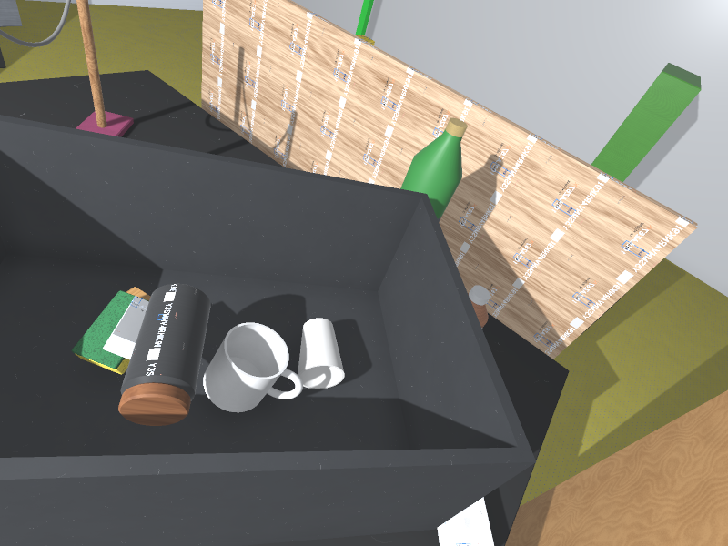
**the camera and the cup @ [319, 354] less than 100 cm apart? Return JSON.**
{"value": true}

**what's the real distance the cup @ [319, 354] to the jar @ [166, 357]
Measure in cm. Return JSON.**
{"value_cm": 20.4}

**Please tell me whether point [232, 419] or the jar @ [166, 357] is farther from the camera. Return JSON.**
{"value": "point [232, 419]"}

**Point [582, 439] or the mug @ [254, 359], which one's closer? Return JSON.**
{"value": "mug @ [254, 359]"}

